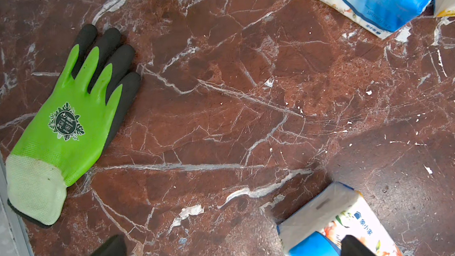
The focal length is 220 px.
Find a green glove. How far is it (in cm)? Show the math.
Location: (71, 130)
Endpoints: (41, 106), (108, 145)
Size in pixels = √((108 - 41)² + (145 - 106)²) = 78 px
Physical size ≈ 9.6 cm
Distance = focal length · physical size / size in pixels = 220 · 9.6 / 78 = 27.1 cm
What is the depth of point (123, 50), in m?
0.270
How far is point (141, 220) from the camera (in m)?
0.283
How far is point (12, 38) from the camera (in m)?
0.295
